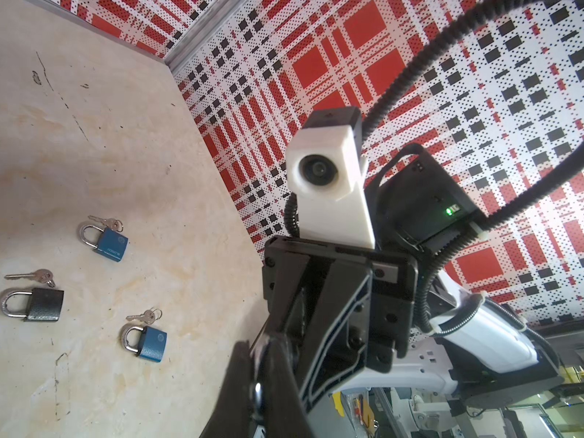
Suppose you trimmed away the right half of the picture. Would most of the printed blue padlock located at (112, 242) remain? Yes
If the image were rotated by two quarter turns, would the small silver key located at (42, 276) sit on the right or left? Right
